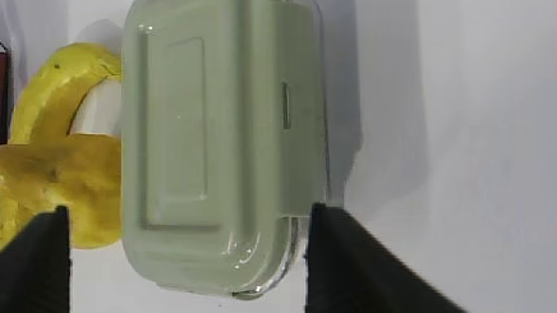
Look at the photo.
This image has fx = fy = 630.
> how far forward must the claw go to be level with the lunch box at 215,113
Approximately 5.1 in.
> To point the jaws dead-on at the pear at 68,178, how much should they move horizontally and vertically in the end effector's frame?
Left: 2.3 in and down: 3.8 in.
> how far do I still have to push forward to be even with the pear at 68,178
Approximately 7.7 in.
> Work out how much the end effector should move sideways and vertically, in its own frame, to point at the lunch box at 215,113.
Right: 0.6 in and down: 1.2 in.
